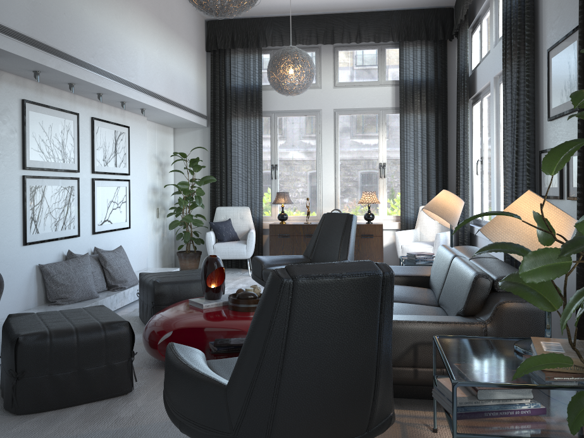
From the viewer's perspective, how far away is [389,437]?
2364 millimetres

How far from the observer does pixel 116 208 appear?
565cm

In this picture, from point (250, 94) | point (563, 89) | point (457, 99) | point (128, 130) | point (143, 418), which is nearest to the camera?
point (143, 418)

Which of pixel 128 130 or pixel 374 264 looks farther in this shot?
pixel 128 130

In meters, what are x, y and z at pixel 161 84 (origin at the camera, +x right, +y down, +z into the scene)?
(-1.37, -1.41, 5.82)

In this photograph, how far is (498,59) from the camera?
504cm

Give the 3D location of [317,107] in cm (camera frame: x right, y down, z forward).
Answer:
(34, -146, 730)

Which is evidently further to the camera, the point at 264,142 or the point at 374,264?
the point at 264,142

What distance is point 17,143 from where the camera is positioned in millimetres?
4084

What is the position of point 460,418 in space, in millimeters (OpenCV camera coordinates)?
(566, 670, 1920)

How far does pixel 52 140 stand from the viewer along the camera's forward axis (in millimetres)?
4499

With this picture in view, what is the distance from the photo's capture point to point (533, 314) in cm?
246

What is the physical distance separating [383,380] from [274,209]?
18.8ft

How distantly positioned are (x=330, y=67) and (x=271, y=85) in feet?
5.75

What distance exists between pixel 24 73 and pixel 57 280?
158 centimetres

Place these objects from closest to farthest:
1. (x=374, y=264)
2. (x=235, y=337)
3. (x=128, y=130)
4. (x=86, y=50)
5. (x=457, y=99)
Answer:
(x=374, y=264) → (x=235, y=337) → (x=86, y=50) → (x=128, y=130) → (x=457, y=99)

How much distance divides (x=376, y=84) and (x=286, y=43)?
127 centimetres

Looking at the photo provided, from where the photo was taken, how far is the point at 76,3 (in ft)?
13.6

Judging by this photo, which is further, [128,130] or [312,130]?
[312,130]

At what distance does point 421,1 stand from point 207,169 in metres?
3.47

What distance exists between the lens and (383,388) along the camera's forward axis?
178 centimetres

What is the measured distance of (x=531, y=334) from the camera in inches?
97.2

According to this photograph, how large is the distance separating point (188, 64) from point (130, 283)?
114 inches
